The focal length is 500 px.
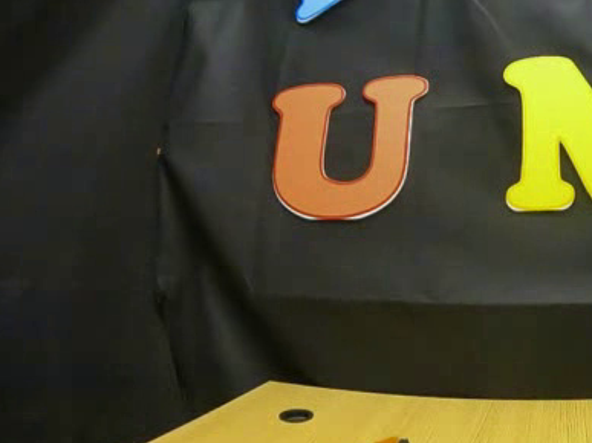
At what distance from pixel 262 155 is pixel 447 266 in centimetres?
40.3

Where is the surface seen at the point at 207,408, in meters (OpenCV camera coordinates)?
(-0.204, 0.386, 0.885)

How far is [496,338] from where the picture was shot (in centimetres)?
68.3

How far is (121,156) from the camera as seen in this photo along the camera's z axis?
91.8cm

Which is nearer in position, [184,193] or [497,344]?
[497,344]

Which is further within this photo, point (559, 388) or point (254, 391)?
point (254, 391)

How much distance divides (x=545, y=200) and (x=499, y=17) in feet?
1.30

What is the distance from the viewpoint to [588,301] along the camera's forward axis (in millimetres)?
621

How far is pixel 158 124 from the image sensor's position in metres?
0.98

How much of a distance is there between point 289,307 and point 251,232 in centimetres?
16.0

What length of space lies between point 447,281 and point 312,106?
0.42 metres

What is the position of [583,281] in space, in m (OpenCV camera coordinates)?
(0.423, 0.105, 0.630)

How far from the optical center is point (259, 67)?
936 mm

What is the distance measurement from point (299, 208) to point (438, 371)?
38.4 cm

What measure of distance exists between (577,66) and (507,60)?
0.399 feet

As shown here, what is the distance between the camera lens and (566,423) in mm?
511

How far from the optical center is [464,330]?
70.7 cm

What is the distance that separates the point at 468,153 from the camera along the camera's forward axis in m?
0.74

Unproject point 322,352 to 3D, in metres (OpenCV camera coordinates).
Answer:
(0.034, 0.249, 0.818)

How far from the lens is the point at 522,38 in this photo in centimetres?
73.0
